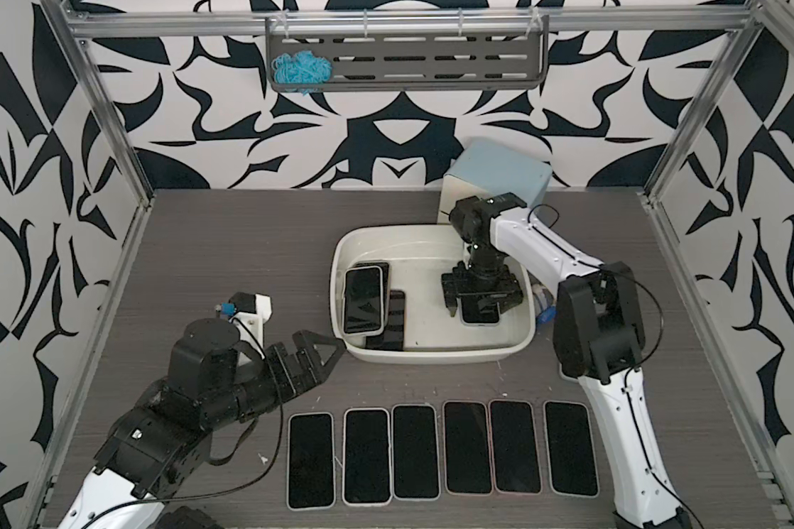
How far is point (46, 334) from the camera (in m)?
0.922
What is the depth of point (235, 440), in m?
0.605
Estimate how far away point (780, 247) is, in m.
0.871
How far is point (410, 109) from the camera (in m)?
1.101
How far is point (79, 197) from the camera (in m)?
1.019
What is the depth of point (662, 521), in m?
0.655
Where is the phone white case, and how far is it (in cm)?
(366, 431), 87.7 cm
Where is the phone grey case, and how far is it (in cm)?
(415, 473), 82.4 cm
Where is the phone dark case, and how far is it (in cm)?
(469, 469), 83.5 cm
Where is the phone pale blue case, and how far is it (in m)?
(311, 437), 0.868 m
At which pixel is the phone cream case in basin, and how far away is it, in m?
(363, 286), 1.061 m
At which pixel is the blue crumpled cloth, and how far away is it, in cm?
(303, 69), 92.3 cm
